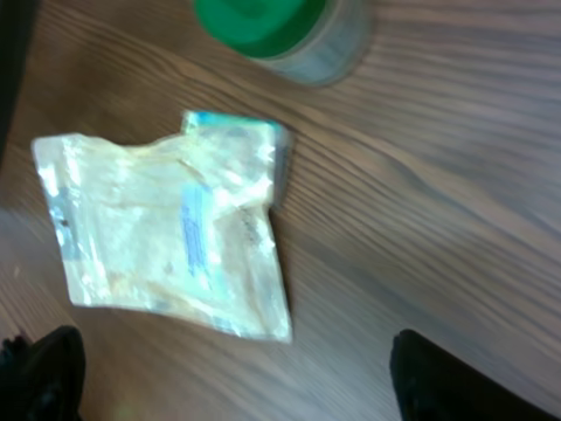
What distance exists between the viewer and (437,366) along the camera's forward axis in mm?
78

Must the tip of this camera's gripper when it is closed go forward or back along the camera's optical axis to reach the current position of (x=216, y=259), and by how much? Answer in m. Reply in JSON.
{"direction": "forward", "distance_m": 0.146}

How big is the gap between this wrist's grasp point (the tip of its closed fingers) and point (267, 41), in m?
0.132

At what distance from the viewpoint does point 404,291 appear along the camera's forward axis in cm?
22.3

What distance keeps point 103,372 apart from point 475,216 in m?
0.343

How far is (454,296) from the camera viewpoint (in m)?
0.212

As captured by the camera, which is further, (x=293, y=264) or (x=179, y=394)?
(x=179, y=394)

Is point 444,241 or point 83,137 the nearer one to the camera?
point 444,241

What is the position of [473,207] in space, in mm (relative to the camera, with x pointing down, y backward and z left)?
(-2, -206, -100)

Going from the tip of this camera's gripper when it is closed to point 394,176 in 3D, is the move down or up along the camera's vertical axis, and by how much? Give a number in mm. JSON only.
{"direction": "up", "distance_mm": 54}

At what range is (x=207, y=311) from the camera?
268 millimetres

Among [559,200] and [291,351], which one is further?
[291,351]

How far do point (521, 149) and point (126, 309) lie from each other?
315mm

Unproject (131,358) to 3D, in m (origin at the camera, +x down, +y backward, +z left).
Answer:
(0.134, -0.331, 0.135)

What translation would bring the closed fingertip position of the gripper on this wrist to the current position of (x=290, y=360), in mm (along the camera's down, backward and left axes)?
(67, -163, -15)

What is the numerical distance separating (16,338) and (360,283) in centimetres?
42.5

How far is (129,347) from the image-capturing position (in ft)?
1.090

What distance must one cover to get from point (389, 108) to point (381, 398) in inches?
6.71

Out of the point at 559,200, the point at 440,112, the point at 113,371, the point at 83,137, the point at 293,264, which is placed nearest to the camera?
the point at 559,200

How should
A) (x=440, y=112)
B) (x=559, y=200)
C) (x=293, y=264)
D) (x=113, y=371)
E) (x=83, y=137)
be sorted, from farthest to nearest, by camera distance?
(x=113, y=371)
(x=83, y=137)
(x=293, y=264)
(x=440, y=112)
(x=559, y=200)

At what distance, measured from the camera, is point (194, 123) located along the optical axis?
9.84 inches

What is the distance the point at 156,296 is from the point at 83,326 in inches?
5.49

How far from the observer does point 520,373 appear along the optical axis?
19.9 centimetres

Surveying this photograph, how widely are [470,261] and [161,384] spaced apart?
0.842 feet

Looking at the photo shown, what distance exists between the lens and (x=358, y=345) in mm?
236

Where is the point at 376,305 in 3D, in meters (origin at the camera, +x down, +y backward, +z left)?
(0.056, -0.230, -0.056)

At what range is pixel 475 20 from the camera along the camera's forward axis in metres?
0.203
